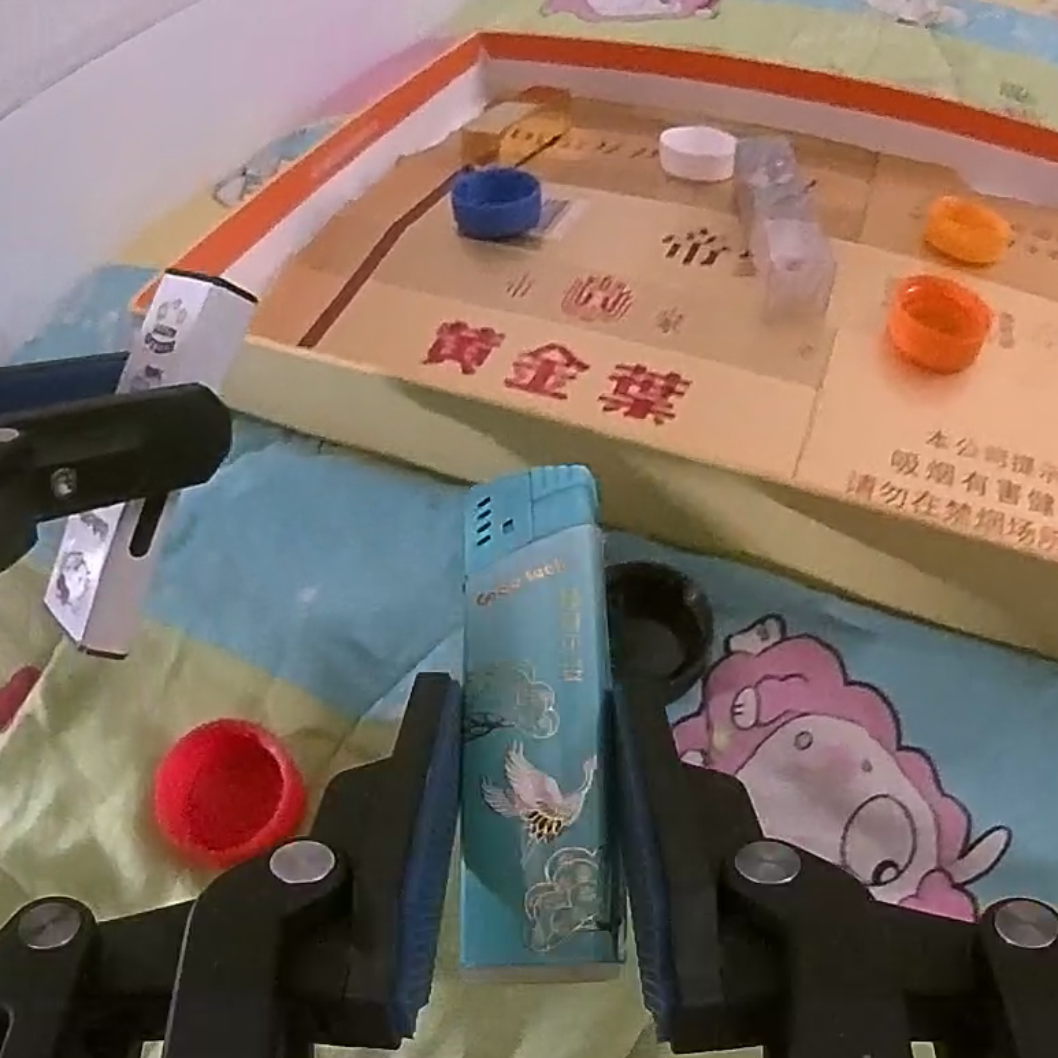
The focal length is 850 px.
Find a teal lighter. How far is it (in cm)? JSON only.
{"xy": [539, 886], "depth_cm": 10.3}
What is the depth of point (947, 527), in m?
0.152
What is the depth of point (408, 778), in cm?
9.4
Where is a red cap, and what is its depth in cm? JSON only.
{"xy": [227, 782], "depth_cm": 15.8}
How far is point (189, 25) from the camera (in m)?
0.309
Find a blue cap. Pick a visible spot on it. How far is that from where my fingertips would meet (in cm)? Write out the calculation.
Where the fingertips would meet: pixel (549, 712), depth: about 12.9 cm
Blue cap: pixel (493, 200), depth: about 27.9 cm
Ahead = object depth - fingertip depth = 27.9 - 12.9 = 15.0 cm
Right of the fingertips: about -1.8 cm
Down from the fingertips: about -13.2 cm
Total distance = sqrt(ahead^2 + right^2 + down^2) = sqrt(15.0^2 + (-1.8)^2 + (-13.2)^2) = 20.1 cm
